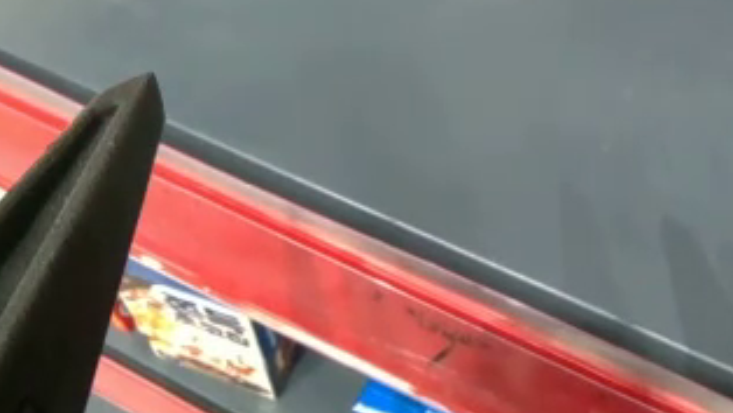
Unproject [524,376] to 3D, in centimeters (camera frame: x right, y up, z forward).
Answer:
(4.8, -5.2, 24.0)

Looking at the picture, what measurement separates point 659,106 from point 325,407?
1.331 ft

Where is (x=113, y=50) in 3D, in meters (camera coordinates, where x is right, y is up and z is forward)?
(-0.087, 0.054, 0.262)

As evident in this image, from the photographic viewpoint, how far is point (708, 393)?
0.213m

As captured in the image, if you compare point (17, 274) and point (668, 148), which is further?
point (668, 148)

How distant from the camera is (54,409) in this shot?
90 millimetres

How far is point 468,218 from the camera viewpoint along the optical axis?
0.231 meters

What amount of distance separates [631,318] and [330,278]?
9.3 cm

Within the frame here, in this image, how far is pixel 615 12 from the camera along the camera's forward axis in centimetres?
27.1

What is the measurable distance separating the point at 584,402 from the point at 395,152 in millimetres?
95

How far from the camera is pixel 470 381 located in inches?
9.92

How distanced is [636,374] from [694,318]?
0.023 meters

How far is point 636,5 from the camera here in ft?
0.895

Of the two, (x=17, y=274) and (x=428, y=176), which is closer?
(x=17, y=274)

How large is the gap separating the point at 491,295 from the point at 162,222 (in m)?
0.118

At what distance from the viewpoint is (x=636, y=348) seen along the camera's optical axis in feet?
0.707

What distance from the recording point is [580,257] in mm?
224

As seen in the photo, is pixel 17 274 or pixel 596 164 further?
pixel 596 164

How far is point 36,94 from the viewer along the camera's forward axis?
25.8 cm

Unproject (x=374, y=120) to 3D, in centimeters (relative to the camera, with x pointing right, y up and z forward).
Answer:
(0.2, 2.8, 24.8)
